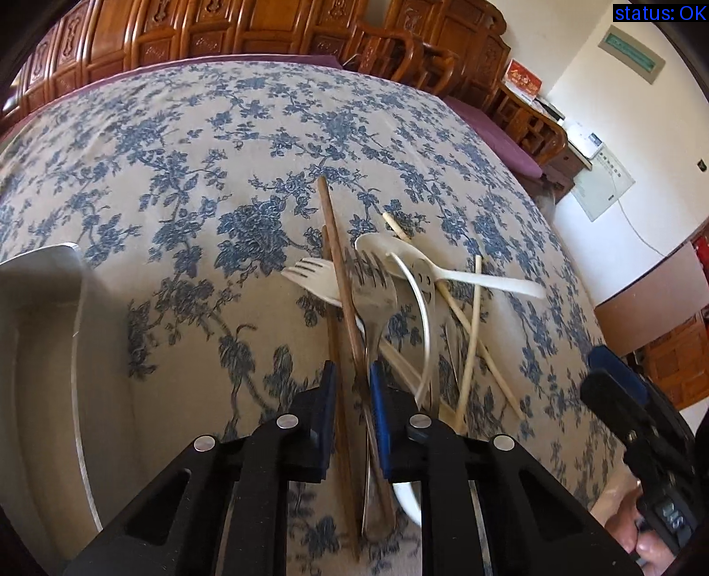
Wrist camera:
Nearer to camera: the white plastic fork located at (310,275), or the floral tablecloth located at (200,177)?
white plastic fork
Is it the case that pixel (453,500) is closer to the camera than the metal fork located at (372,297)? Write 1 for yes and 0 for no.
1
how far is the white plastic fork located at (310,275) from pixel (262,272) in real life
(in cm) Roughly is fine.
3
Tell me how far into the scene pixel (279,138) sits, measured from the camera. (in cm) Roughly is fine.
22
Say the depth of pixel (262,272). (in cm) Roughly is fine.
16
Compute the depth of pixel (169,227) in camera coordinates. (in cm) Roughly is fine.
15
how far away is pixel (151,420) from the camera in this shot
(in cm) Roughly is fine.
10
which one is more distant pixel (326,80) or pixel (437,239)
pixel (326,80)
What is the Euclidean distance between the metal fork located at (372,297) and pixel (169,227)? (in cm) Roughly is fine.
14
